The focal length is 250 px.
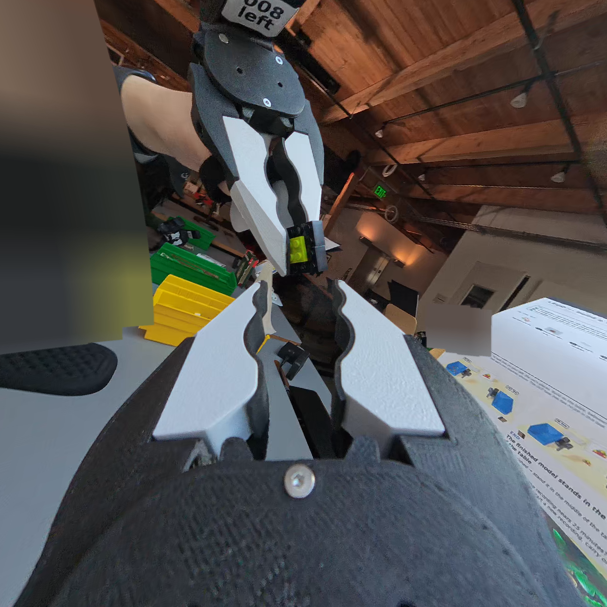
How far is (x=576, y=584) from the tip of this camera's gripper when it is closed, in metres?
0.389

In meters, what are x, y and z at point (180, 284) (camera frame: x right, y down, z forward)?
(-0.361, -0.055, 0.748)

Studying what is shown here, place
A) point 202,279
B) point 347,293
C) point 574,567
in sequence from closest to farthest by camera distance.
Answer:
point 347,293 < point 574,567 < point 202,279

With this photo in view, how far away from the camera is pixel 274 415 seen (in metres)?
0.574

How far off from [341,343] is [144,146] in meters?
0.260

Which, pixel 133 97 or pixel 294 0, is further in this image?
pixel 133 97

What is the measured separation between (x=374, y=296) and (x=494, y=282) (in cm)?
232.7

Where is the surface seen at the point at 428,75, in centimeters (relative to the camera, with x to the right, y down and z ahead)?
(129.0, -234.8, 262.1)

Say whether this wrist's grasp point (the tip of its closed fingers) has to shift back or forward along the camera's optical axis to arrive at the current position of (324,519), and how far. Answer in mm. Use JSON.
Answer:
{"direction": "back", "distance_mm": 108}

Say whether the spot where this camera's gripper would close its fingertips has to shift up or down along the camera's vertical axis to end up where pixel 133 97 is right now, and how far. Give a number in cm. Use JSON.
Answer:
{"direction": "up", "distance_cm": 15.1}

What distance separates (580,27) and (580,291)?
9.768ft

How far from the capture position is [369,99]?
350.0cm

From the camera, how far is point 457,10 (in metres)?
2.217

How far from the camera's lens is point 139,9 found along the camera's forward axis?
353.0 centimetres

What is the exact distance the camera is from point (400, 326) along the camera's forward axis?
88.29 inches

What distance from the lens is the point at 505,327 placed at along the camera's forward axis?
43.6 cm

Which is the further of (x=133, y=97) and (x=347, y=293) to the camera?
(x=133, y=97)

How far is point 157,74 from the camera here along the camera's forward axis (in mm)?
4914

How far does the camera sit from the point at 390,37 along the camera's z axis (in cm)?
276.8

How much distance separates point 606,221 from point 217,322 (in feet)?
14.941

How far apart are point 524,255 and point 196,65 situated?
17.914ft

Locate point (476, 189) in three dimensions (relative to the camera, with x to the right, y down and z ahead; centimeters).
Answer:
(305.3, -201.6, 449.2)

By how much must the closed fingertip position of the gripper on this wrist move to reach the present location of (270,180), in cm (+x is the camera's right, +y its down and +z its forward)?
(-2.4, -8.3, 4.6)

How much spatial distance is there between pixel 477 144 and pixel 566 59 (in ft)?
3.913

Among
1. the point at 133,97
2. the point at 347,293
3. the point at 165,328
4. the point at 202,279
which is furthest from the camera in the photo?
the point at 202,279

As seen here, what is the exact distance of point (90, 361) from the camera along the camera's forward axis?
0.434 meters

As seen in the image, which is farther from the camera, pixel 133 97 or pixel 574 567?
pixel 574 567
